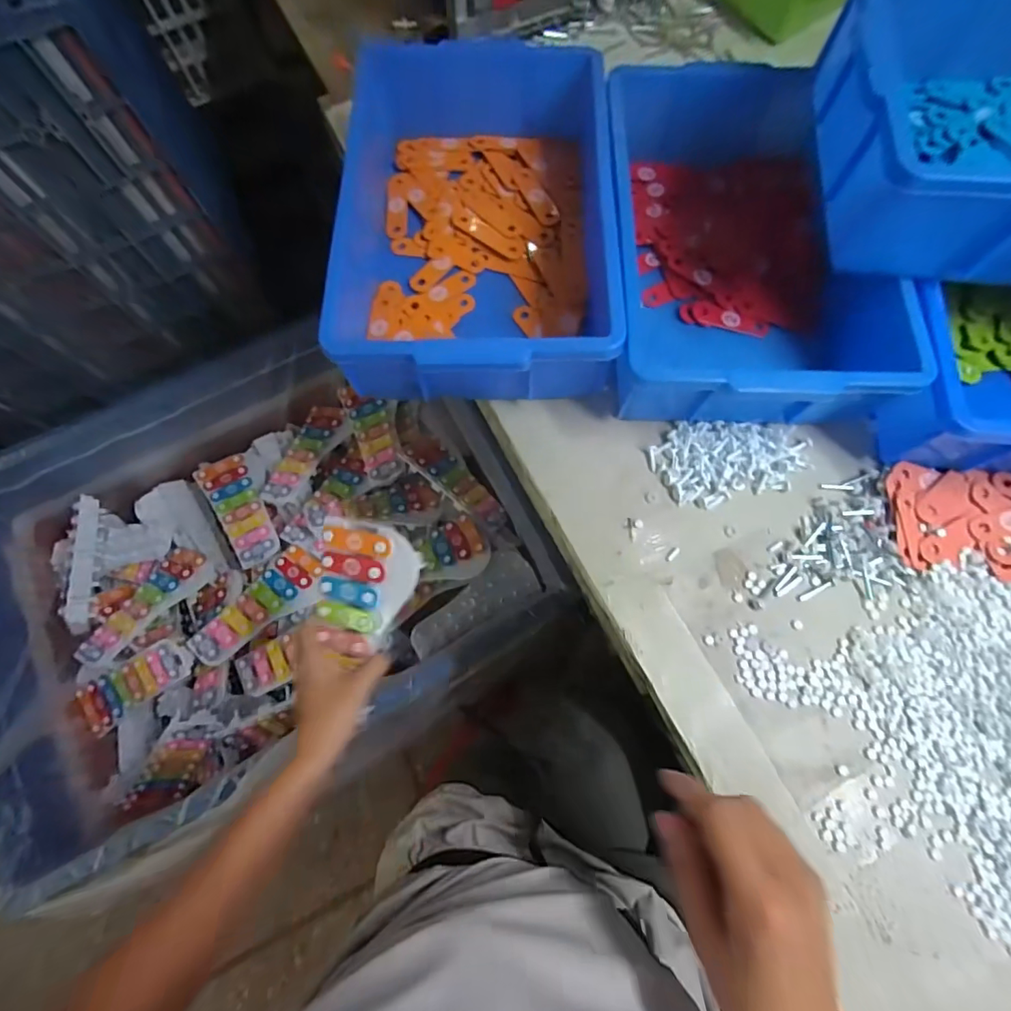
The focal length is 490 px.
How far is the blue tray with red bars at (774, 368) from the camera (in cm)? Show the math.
Endpoints: (772, 67), (772, 422)
Real size ≈ 33.9 cm
Size in pixels = 422 - 67 = 355 px
Depth = focal length * real size / size in pixels = 490 * 33.9 / 355 = 46.8 cm
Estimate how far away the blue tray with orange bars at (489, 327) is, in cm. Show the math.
Endpoints: (471, 41), (471, 398)
Real size ≈ 34.5 cm
Size in pixels = 398 - 41 = 357 px
Depth = focal length * real size / size in pixels = 490 * 34.5 / 357 = 47.4 cm
